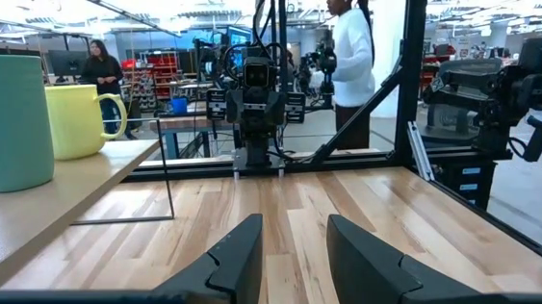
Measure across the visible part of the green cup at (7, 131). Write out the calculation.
Actual span ~ 12.3 cm
Edge pixels: (7, 56), (7, 191)
Apparent span = 191 - 56 = 135 px
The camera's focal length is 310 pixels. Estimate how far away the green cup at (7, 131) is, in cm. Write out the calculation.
Depth = focal length * actual span / apparent span = 310 * 12.3 / 135 = 28.2 cm
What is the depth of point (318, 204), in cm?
59.3
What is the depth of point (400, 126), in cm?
75.8
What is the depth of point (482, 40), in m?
4.10
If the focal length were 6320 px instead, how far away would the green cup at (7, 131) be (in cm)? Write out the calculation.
Depth = focal length * actual span / apparent span = 6320 * 12.3 / 135 = 575.8 cm
